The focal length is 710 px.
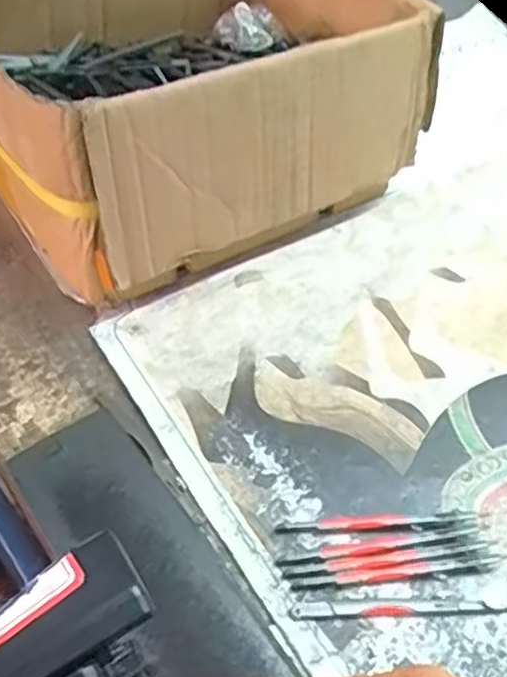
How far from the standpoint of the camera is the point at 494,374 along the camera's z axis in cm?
43.9

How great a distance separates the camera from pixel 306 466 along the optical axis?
385 millimetres

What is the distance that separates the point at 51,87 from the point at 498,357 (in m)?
0.341

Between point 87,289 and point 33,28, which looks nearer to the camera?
point 87,289

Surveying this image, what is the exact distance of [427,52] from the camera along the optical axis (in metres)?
0.459

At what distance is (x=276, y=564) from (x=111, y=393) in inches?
5.24

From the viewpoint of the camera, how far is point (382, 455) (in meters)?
0.393

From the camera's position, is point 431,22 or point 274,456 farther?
point 431,22

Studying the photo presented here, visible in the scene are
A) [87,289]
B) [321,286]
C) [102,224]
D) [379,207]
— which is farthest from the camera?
[379,207]

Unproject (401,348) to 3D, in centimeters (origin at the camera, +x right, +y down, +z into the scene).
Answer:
(9.3, 0.6, 44.4)

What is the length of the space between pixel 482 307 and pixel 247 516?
223 mm

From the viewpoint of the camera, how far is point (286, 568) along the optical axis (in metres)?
0.346

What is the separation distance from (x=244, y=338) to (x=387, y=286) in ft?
0.369

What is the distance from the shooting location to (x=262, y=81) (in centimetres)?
39.2

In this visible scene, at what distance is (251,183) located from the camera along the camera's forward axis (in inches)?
16.78

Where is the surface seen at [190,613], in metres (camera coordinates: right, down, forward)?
(-0.028, 0.121, 0.315)

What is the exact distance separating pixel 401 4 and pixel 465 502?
325 mm

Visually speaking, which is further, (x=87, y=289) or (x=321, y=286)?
(x=321, y=286)

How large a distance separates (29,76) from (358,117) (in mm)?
216

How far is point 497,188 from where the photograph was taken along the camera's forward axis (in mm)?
561

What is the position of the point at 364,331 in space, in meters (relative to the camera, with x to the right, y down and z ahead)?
(0.071, -0.005, 0.452)

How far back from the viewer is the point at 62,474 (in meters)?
0.354

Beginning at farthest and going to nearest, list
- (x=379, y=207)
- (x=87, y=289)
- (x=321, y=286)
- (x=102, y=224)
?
1. (x=379, y=207)
2. (x=321, y=286)
3. (x=87, y=289)
4. (x=102, y=224)
